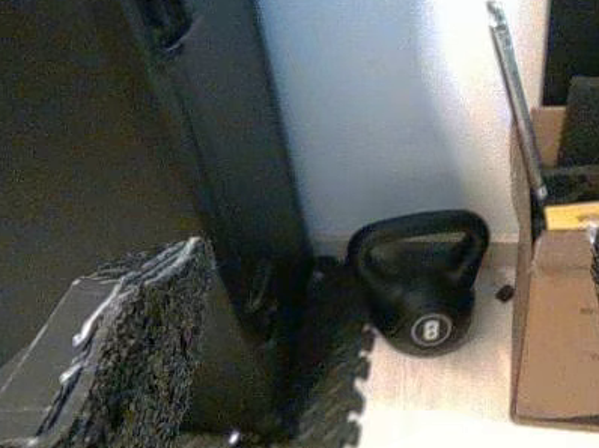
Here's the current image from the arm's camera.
> Point to a black kettlebell. Write n/a for anything that's not in the picture.
<420, 283>
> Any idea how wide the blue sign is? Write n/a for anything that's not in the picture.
n/a
